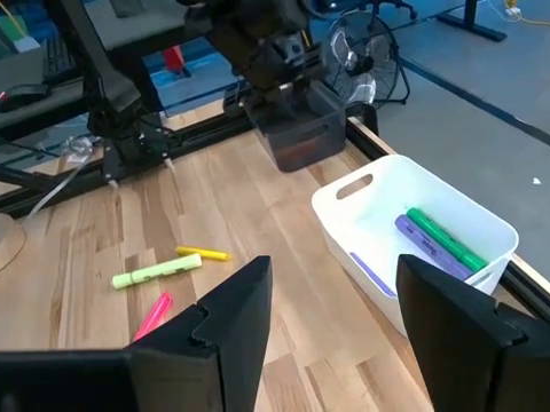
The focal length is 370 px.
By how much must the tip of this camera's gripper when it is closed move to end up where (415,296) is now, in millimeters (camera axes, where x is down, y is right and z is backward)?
(4, 15, 20)

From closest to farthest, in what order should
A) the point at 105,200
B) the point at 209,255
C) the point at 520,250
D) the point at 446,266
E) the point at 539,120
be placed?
the point at 446,266
the point at 209,255
the point at 105,200
the point at 520,250
the point at 539,120

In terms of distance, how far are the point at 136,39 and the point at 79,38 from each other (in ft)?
1.463

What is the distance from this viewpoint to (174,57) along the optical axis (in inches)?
133.48

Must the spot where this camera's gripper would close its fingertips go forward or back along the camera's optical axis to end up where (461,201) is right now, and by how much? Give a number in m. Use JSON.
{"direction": "forward", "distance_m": 0.284}

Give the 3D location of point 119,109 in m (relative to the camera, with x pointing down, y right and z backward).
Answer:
(-0.158, -0.252, -0.622)

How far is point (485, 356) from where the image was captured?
0.060 metres

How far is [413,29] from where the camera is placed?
316.7 cm

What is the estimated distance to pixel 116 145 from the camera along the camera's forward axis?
27.41 inches

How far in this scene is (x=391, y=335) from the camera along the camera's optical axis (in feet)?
1.236

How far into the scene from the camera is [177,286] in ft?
1.627

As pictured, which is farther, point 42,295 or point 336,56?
point 336,56

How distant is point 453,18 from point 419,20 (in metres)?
0.303

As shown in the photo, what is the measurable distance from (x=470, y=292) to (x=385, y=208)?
1.400 ft

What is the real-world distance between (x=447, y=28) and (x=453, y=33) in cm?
13.5

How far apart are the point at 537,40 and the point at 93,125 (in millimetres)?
3106

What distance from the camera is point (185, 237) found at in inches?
22.20

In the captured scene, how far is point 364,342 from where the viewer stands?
37.9 cm

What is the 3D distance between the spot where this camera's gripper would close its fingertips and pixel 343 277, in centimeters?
35.0

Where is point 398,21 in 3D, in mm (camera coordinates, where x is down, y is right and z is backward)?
(-1710, 1139, -3315)

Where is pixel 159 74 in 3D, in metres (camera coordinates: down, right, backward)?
(-1.239, -1.080, -3.570)

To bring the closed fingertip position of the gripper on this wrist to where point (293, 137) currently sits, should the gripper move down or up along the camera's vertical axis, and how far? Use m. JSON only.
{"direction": "up", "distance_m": 0.124}

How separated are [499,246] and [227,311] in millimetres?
374

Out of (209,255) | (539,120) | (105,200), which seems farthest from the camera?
(539,120)

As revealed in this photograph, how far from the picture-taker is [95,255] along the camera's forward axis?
0.580m

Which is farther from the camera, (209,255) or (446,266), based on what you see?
(209,255)

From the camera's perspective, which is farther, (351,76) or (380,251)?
(351,76)
